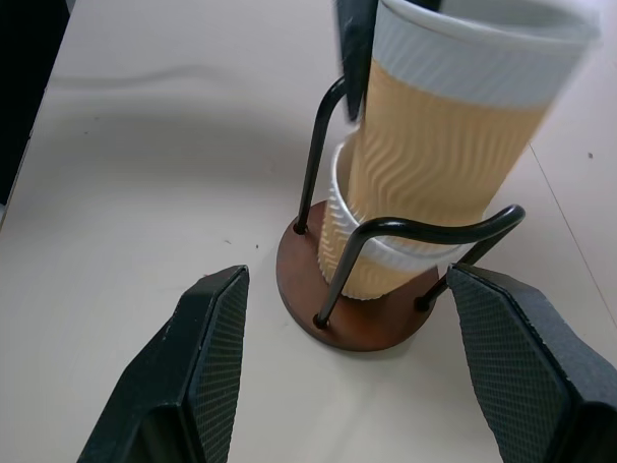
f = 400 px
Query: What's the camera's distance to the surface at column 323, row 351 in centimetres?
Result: around 24.0 cm
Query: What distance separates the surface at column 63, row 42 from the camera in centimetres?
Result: around 34.0 cm
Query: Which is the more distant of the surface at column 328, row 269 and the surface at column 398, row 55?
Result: the surface at column 328, row 269
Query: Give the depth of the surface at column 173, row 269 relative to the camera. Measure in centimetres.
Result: around 25.1 cm
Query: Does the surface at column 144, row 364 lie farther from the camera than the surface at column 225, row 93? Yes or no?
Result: no
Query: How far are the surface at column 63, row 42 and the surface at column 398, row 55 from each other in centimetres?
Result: around 34.3 cm
